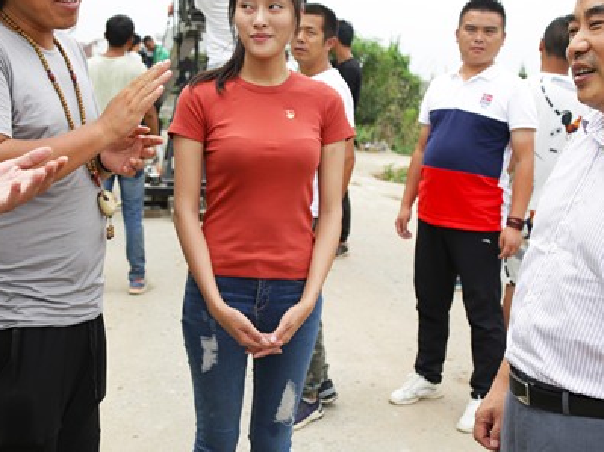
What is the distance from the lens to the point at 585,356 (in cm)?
167

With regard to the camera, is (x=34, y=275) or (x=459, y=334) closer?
(x=34, y=275)

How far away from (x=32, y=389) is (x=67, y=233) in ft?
1.35

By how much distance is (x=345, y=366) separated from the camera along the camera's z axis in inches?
188

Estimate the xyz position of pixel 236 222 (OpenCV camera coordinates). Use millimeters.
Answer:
(-209, -10, 2379)

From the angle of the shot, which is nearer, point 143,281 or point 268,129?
point 268,129

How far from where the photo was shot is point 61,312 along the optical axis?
6.40 feet

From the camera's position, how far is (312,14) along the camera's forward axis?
4549 millimetres

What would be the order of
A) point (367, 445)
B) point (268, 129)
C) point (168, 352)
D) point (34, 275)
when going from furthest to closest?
1. point (168, 352)
2. point (367, 445)
3. point (268, 129)
4. point (34, 275)

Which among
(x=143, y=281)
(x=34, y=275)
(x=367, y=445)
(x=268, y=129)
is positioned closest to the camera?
(x=34, y=275)

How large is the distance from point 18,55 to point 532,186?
2815mm

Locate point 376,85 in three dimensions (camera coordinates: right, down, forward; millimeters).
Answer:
(1846, -3552, 18998)

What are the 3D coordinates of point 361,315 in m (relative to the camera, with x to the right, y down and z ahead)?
(0.44, 0.67, 5.72)

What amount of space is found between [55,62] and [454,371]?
11.4 ft

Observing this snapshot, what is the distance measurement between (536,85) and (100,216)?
10.5 ft

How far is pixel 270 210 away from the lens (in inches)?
93.6

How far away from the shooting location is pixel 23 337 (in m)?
1.90

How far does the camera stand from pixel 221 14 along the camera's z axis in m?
5.35

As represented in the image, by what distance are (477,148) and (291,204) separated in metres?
1.80

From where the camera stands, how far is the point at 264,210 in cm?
237

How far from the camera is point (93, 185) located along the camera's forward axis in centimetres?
208

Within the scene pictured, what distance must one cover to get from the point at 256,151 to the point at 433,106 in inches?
79.9

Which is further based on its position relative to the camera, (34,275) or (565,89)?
(565,89)
